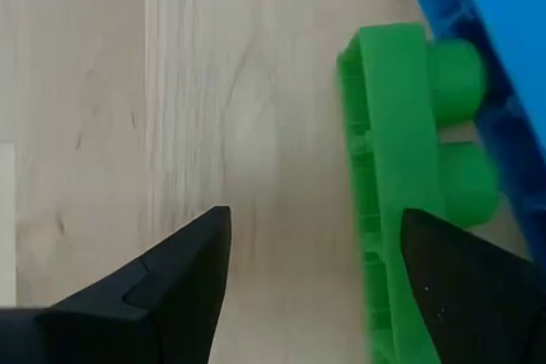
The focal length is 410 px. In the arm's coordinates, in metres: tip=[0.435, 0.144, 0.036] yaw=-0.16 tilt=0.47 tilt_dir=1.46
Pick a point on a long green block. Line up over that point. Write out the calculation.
Long green block: pixel (388, 206)
Going straight down, the gripper lands at: (314, 226)
Offset right in the picture: about 0.018 m
Offset up in the picture: about 0.007 m
Picture right, in the arm's axes = (cos(yaw), sin(yaw)) = (cos(-0.16), sin(-0.16)) = (0.987, -0.159)
Picture up, in the arm's axes = (-sin(yaw), cos(yaw)) = (0.159, 0.987)
Move = offset right * picture right + offset up * picture up = 0.018 * (0.987, -0.159) + 0.007 * (0.159, 0.987) = (0.019, 0.004) m
Goal = tip + move = (0.435, 0.144) + (0.019, 0.004) = (0.454, 0.148) m
Distance to move = sqrt(0.019^2 + 0.004^2) = 0.019 m
Lined up before the move (within 0.02 m)? 0.019 < 0.02, so yes
